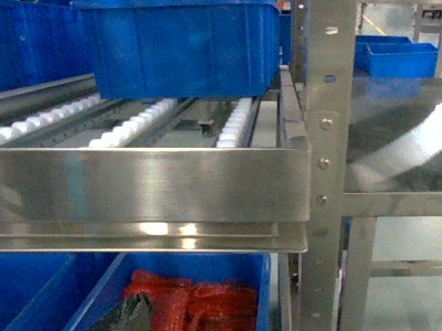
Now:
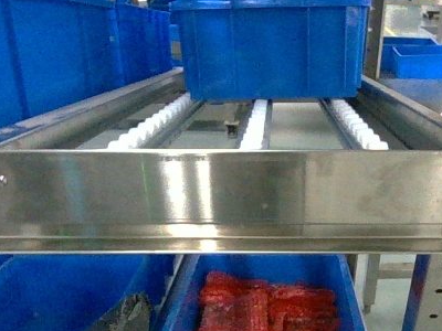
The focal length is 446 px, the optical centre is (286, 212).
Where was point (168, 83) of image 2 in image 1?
[87, 82]
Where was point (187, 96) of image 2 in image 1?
[96, 96]
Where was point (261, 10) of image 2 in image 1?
[160, 9]
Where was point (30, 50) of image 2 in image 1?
out of view
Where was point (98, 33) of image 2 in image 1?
out of view
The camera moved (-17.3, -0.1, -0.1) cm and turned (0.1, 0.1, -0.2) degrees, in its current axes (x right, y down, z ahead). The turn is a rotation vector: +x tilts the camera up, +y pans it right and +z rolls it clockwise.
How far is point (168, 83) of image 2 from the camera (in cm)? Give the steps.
Same point in image 1: (87, 82)
Lens distortion: small
With the camera's turn undone = (87, 82) rotated by (-0.1, -0.1, 0.2) degrees = (87, 82)
Disparity in x = 87 - 168 = -81 px
Pixels from centre = 87 - 286 = -199 px
Depth = (focal length * move right - pixels from centre * move ahead) / disparity = (446 * (-17.3) - (-199) * (-0.1)) / (-81) = (-7715.8 - 19.9) / (-81) = -7735.7 / (-81) = 95.5 cm
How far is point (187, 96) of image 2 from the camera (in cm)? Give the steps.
Same point in image 1: (96, 96)
Lens distortion: small
With the camera's turn undone = (96, 96) rotated by (-0.1, -0.1, 0.2) degrees = (96, 96)
Disparity in x = 96 - 187 = -91 px
Pixels from centre = 96 - 286 = -190 px
Depth = (focal length * move right - pixels from centre * move ahead) / disparity = (446 * (-17.3) - (-190) * (-0.1)) / (-91) = (-7715.8 - 19) / (-91) = -7734.8 / (-91) = 85.0 cm
